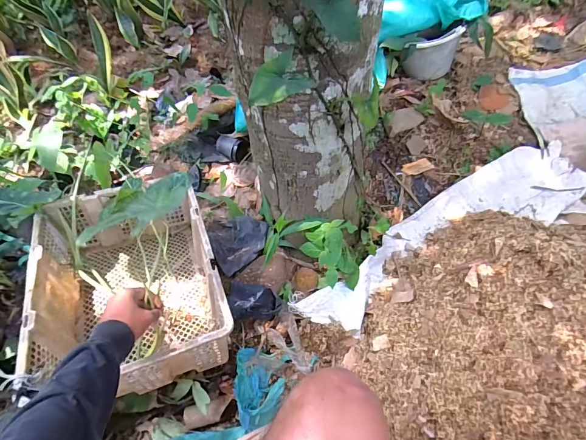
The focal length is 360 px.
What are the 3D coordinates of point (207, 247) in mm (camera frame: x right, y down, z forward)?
(-184, 58, 768)

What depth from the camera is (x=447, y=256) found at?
33.59 inches

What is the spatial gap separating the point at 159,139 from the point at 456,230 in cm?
88.1

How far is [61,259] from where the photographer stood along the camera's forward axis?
0.87 m

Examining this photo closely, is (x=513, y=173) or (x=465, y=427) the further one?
(x=513, y=173)

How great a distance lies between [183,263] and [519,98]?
1.18 meters

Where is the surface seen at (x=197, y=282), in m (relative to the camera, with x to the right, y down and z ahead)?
(-0.240, 0.157, 0.898)

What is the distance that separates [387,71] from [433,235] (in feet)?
1.90

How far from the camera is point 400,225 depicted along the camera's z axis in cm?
95.0

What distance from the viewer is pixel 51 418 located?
0.36 meters

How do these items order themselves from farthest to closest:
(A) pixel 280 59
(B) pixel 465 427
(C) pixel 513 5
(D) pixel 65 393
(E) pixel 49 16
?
(E) pixel 49 16
(C) pixel 513 5
(B) pixel 465 427
(A) pixel 280 59
(D) pixel 65 393

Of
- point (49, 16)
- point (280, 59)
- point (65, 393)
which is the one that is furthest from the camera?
point (49, 16)

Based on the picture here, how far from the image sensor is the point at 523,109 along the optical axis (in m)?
1.15

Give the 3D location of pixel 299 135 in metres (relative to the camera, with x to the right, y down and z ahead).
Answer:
(0.012, -0.162, 0.681)

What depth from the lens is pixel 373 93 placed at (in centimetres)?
62.1

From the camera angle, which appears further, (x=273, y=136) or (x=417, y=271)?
(x=417, y=271)

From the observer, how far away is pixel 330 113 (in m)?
0.66

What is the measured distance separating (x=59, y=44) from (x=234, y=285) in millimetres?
1566

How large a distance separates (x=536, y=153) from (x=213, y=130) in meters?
0.99

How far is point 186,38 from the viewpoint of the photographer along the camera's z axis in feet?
5.47

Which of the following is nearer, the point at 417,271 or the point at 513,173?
the point at 417,271

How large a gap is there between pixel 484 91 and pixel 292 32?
36.53 inches

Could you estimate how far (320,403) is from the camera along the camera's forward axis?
0.32m
